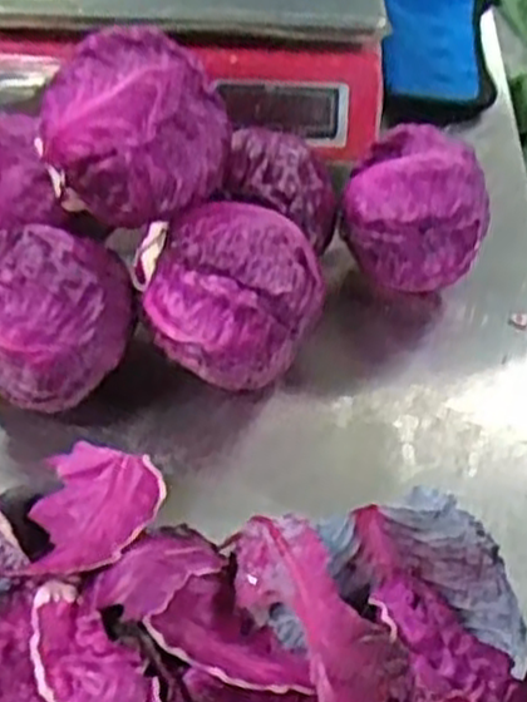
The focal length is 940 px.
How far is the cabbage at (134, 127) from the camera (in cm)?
50.1
